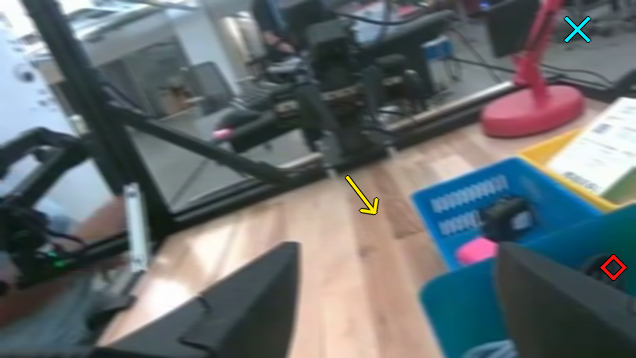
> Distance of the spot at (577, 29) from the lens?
392.8 cm
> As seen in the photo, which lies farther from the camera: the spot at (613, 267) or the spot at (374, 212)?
the spot at (374, 212)
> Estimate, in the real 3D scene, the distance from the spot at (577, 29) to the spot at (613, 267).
453.8 cm
